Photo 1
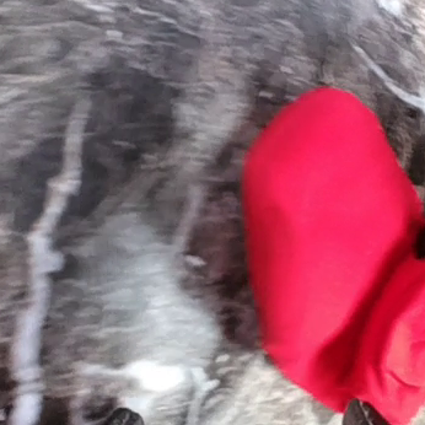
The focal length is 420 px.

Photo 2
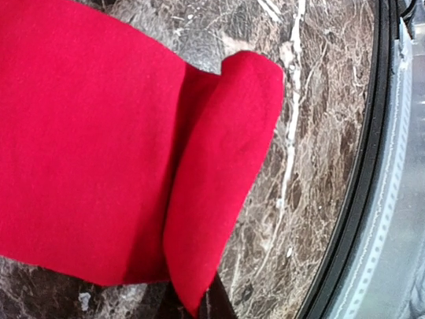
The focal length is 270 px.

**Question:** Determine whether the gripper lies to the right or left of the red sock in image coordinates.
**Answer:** right

